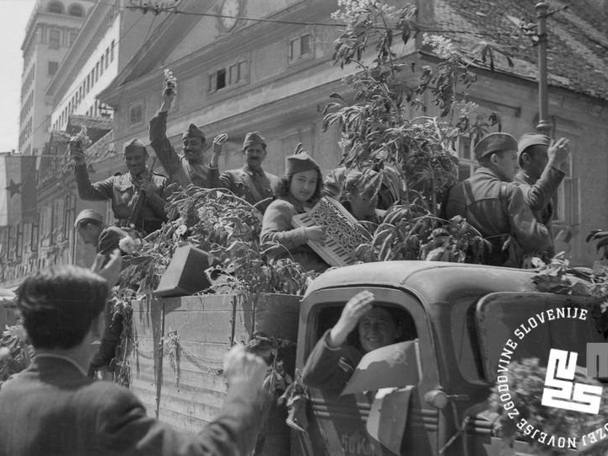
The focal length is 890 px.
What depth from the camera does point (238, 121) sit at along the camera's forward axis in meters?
21.5

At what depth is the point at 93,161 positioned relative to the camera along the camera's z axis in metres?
24.9

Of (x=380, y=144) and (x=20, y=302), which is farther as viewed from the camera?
(x=380, y=144)

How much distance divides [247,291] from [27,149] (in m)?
27.5

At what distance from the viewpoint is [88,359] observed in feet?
7.93

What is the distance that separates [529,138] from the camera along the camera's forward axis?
232 inches

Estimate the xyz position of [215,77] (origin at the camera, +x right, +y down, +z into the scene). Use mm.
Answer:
(-2255, -3823, 22760)

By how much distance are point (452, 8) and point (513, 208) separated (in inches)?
544

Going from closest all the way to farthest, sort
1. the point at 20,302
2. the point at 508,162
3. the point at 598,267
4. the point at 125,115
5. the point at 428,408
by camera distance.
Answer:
the point at 20,302 < the point at 428,408 < the point at 598,267 < the point at 508,162 < the point at 125,115

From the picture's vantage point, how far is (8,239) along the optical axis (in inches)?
1137

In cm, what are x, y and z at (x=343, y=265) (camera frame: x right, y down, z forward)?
(23, 21, 509)

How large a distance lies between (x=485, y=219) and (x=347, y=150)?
1.46 metres

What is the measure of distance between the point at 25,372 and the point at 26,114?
2601 centimetres

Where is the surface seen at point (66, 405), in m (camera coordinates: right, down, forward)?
(-0.58, 0.43, 2.18)

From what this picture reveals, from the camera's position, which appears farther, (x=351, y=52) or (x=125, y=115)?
(x=125, y=115)

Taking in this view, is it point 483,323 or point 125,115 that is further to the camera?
point 125,115

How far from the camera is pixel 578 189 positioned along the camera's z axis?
19905 millimetres

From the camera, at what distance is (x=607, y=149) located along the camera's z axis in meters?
20.6

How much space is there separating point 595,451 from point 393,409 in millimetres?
805

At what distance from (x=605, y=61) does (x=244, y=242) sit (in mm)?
18687

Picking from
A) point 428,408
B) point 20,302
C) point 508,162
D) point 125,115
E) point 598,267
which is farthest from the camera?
point 125,115

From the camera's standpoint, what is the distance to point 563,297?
392cm

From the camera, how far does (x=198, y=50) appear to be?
74.5 feet
